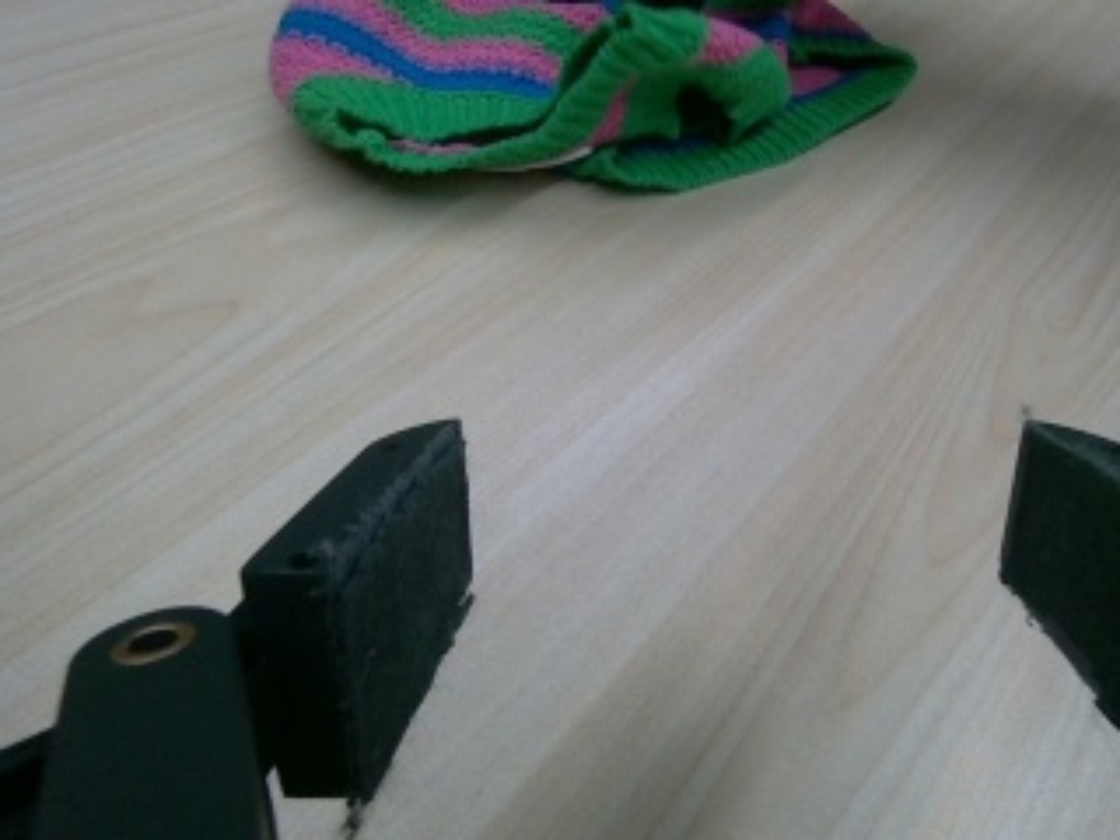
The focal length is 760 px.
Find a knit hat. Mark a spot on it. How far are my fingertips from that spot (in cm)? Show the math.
Where the fingertips would meet: pixel (737, 470), depth ≈ 11.4 cm
Knit hat: pixel (670, 96), depth ≈ 22.7 cm
Forward = object depth - fingertip depth = 22.7 - 11.4 = 11.3 cm
Right of the fingertips ≈ -1.0 cm
Down from the fingertips ≈ -10.4 cm
Straight-line distance = sqrt(forward^2 + right^2 + down^2) = sqrt(11.3^2 + (-1.0)^2 + (-10.4)^2) = 15.4 cm
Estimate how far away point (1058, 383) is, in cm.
20.9
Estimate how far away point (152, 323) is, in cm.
18.0
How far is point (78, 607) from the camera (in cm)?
13.9
